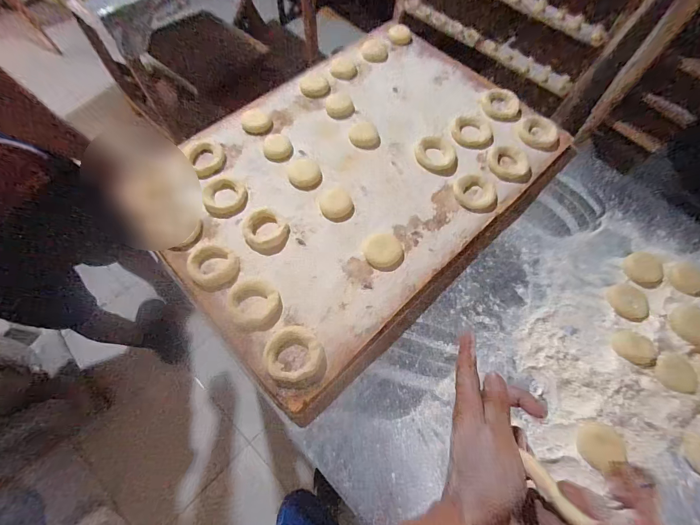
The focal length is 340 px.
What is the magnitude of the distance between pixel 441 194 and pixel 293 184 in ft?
0.725

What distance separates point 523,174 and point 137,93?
1.747 metres

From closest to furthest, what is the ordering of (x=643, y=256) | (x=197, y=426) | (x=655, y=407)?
(x=655, y=407) < (x=643, y=256) < (x=197, y=426)

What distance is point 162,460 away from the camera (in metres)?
1.204

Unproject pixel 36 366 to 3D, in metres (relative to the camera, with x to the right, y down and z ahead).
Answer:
(-1.020, 0.338, 1.115)

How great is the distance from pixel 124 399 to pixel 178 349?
22.7cm

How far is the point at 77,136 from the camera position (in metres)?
0.692

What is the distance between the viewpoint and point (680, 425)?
0.391 m

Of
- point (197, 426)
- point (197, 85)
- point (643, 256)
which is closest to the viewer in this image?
point (643, 256)

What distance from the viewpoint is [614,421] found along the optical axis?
0.385 meters

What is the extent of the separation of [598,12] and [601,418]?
141.8 cm

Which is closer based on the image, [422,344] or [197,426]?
[422,344]

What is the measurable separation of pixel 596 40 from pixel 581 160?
103.1 cm

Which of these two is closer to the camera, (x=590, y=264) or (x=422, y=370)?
(x=422, y=370)

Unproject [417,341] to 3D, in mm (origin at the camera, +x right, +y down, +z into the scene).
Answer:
(86, 101, 436)

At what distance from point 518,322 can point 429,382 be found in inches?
5.80

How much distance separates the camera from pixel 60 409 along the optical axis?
3.483 feet

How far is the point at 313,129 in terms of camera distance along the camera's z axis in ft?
1.839

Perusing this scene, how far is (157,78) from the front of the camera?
141.8 centimetres

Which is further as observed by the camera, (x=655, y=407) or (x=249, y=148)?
(x=249, y=148)

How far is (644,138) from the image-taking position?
123.5cm

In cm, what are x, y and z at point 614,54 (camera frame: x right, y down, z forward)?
(92.5, -72.5, 119.4)

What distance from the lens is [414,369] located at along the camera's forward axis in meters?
0.419
